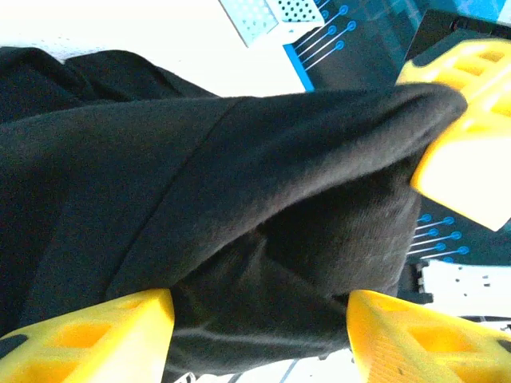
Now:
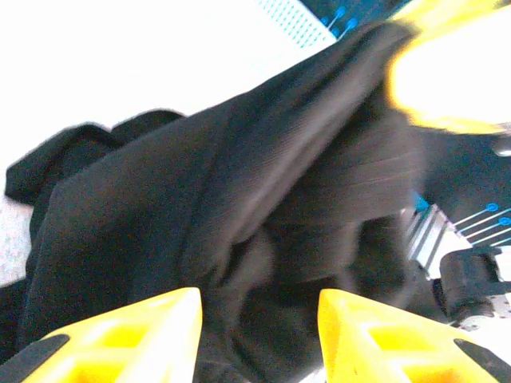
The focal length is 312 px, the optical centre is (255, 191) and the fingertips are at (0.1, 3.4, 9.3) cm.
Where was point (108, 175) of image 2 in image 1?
[39, 135]
